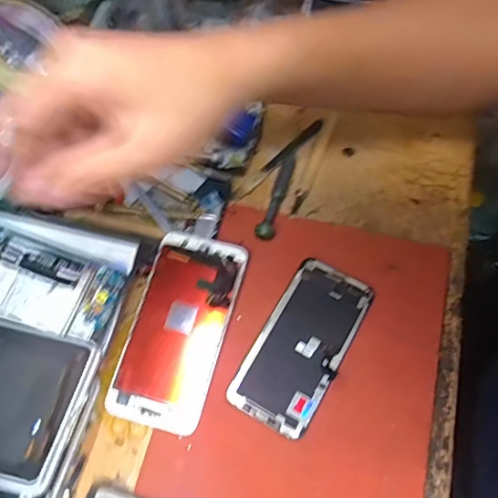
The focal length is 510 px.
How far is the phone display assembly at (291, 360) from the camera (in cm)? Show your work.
Edge pixels: (342, 273), (259, 421)
Real span parallel to the image plane ≈ 13.9 cm
Apparent span = sqrt((342 - 259)^2 + (421 - 273)^2) = 170 px
Depth = focal length * real span / apparent span = 510 * 13.9 / 170 = 41.7 cm
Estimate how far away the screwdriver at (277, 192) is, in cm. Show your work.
Edge pixels: (287, 157), (262, 240)
Real span parallel to the image plane ≈ 8.1 cm
Apparent span = sqrt((287 - 262)^2 + (240 - 157)^2) = 87 px
Depth = focal length * real span / apparent span = 510 * 8.1 / 87 = 47.5 cm
